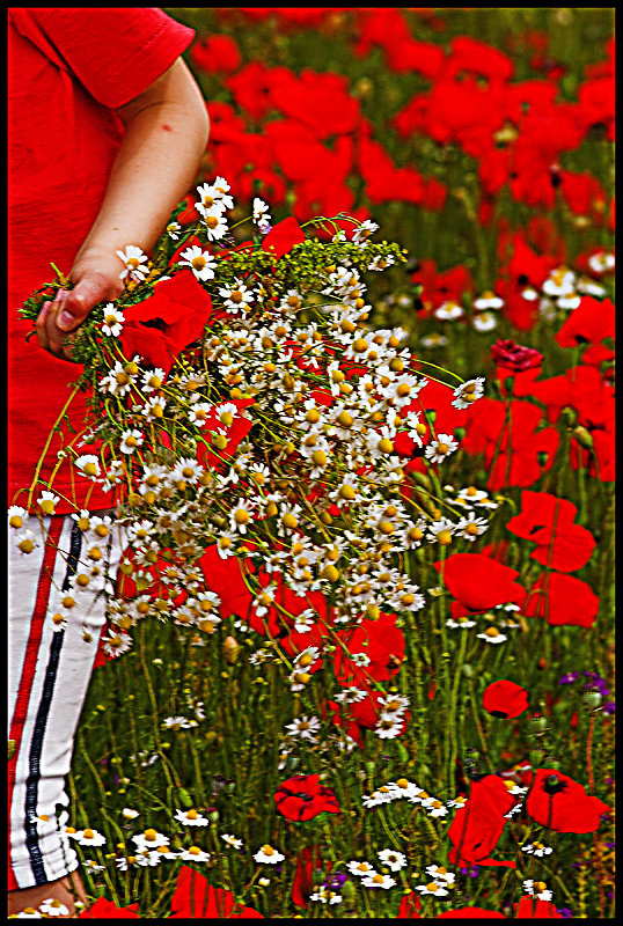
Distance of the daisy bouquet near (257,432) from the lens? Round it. 1.3 m.
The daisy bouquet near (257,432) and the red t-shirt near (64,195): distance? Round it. 0.3 m.
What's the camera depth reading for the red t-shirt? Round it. 1.5 m.
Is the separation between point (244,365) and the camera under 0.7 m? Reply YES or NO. NO.
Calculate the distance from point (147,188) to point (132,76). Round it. 0.1 m.
